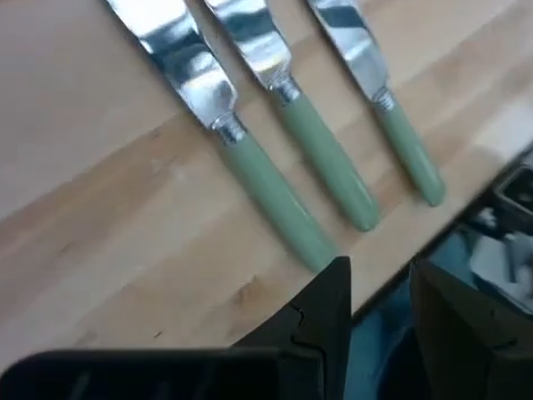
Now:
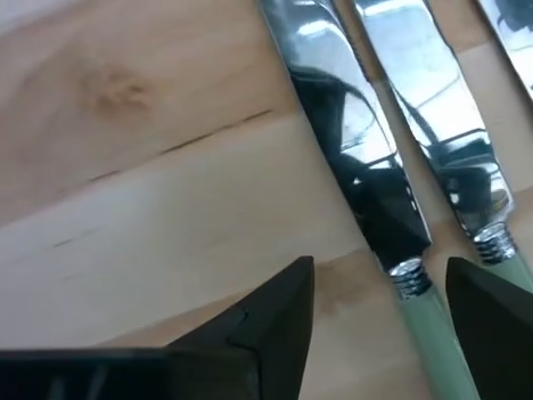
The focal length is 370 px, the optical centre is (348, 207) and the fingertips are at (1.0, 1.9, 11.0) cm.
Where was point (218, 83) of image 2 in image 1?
out of view
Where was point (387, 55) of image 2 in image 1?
out of view
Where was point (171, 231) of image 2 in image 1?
out of view
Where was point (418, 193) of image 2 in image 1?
[220, 56]
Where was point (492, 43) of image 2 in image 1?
out of view
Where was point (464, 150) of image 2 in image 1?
[248, 14]
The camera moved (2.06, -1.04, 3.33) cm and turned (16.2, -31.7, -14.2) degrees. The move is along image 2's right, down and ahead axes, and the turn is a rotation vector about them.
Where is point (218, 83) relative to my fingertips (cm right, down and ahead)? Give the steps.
Same point in image 1: out of view, so can't triangulate
Depth by eye ~ 9.4 cm
Right of the camera = (x - centre x) * depth / focal length = (218 - 348) * 9.4 / 370 = -3.3 cm
Down from the camera = (y - centre y) * depth / focal length = (83 - 207) * 9.4 / 370 = -3.2 cm
Offset = (right, down, depth) - fingertips = (-3.3, -3.2, 9.4) - (1.0, 1.9, 11.0) = (-4.3, -5.1, -1.6) cm
Would closing now pinch that exact spot? no
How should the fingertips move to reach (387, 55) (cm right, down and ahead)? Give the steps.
Same point in image 1: out of view, so can't triangulate
Depth by eye ~ 9.4 cm
Right of the camera = (x - centre x) * depth / focal length = (387 - 348) * 9.4 / 370 = 1.0 cm
Down from the camera = (y - centre y) * depth / focal length = (55 - 207) * 9.4 / 370 = -3.9 cm
Offset = (right, down, depth) - fingertips = (1.0, -3.9, 9.4) - (1.0, 1.9, 11.0) = (0.0, -5.8, -1.6) cm
Would closing now pinch that exact spot? no
